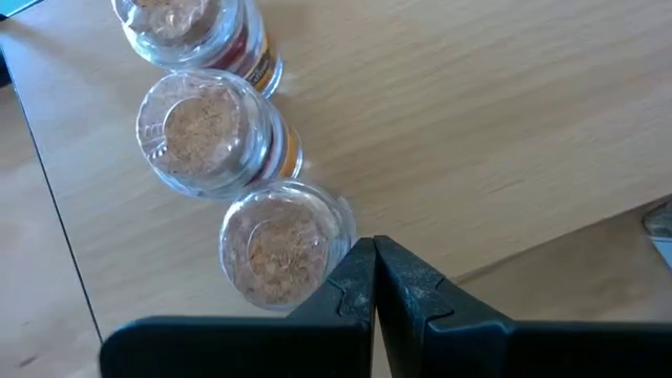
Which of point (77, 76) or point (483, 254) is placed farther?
point (77, 76)

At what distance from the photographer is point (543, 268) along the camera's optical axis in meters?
0.184

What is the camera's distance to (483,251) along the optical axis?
14.3 cm

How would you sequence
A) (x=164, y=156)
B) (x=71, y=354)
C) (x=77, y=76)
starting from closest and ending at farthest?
(x=164, y=156) → (x=77, y=76) → (x=71, y=354)

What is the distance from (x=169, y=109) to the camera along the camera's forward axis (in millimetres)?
100

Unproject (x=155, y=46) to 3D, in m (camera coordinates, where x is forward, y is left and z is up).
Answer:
(0.108, 0.058, 0.046)

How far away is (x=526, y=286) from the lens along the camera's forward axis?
0.184 metres

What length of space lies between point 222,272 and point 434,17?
0.148 metres

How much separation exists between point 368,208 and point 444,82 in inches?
2.54

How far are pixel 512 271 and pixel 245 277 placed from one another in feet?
0.490

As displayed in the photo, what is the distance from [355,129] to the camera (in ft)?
0.497

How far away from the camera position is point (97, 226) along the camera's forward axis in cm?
16.0

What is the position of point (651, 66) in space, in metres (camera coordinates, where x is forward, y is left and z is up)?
(0.139, -0.129, 0.052)

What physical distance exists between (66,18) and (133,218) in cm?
10.6

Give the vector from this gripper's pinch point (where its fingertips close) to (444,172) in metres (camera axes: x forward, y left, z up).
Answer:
(0.037, -0.036, 0.027)

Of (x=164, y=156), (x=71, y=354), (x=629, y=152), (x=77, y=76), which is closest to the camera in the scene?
(x=164, y=156)

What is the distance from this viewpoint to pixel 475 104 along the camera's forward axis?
14.6 cm

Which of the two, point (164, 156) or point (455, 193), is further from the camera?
point (455, 193)

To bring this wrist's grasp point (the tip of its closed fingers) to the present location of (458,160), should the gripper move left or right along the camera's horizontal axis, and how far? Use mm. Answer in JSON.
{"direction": "right", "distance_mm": 41}

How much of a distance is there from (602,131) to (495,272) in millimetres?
86

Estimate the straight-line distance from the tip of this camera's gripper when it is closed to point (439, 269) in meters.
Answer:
0.050

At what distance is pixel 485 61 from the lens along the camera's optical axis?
14.7cm

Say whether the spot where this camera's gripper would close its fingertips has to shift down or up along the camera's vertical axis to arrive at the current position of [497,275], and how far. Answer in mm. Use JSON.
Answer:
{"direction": "down", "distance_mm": 27}

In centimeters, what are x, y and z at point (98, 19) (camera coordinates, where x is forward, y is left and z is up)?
(16.4, 11.7, 8.4)

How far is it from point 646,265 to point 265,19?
232 millimetres

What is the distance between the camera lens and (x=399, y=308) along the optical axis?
7.2 cm

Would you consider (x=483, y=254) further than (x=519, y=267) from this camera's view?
No
